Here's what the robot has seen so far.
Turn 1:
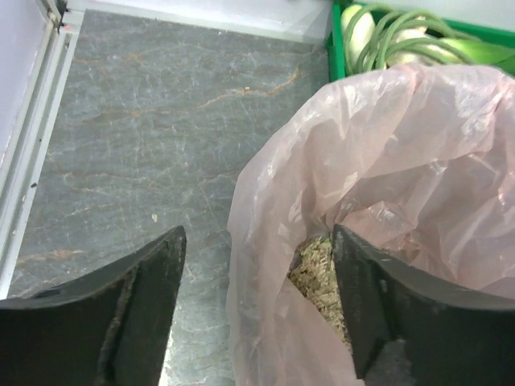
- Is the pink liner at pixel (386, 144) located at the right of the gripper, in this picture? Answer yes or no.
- Yes
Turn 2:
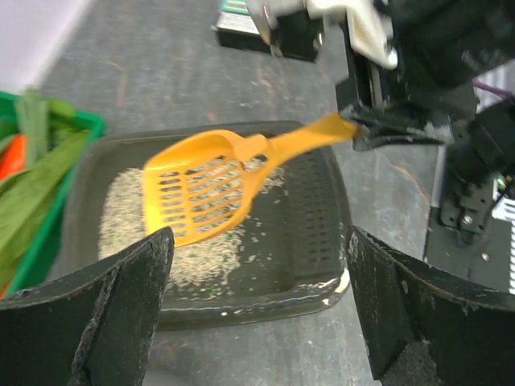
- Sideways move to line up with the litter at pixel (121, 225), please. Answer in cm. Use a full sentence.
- The TCP must translate sideways to align with the litter at pixel (121, 225), by 20.5 cm to the left.
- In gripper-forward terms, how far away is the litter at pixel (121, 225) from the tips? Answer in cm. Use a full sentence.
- Measured along the approach axis, the fingertips are short of the litter at pixel (121, 225) by 18.5 cm.
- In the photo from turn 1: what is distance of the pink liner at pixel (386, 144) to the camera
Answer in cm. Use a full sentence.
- Relative to the camera, the pink liner at pixel (386, 144) sits at a depth of 20.8 cm.
